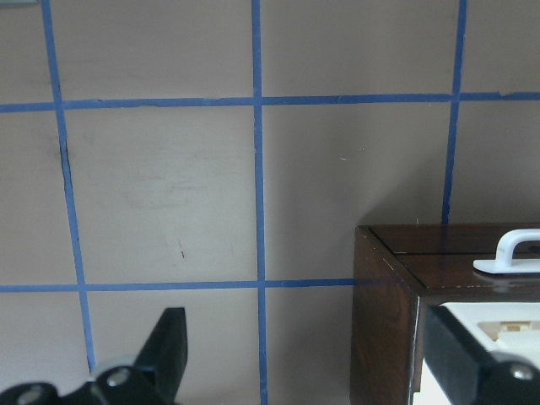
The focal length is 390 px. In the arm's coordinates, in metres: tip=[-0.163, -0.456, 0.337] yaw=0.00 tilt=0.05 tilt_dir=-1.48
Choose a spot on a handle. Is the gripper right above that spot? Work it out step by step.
Handle: pixel (503, 265)
Where the gripper would land: (281, 207)
Gap right in the image ~ 0.206 m
Gap up in the image ~ -0.034 m
Image right, in the arm's axes = (cos(yaw), sin(yaw)) = (cos(0.00), sin(0.00)) = (1.000, 0.000)
Image up, in the arm's axes = (-sin(yaw), cos(yaw)) = (0.000, 1.000)
Move = gap right * image right + gap up * image up = 0.206 * (1.000, 0.000) + (-0.034) * (0.000, 1.000) = (0.206, -0.034) m
Target = tip + move = (-0.163, -0.456) + (0.206, -0.034) = (0.043, -0.490) m
Length of the move = sqrt(0.206**2 + (-0.034)**2) = 0.209 m
Lined up (within 0.02 m)? 0.209 >= 0.02, so no
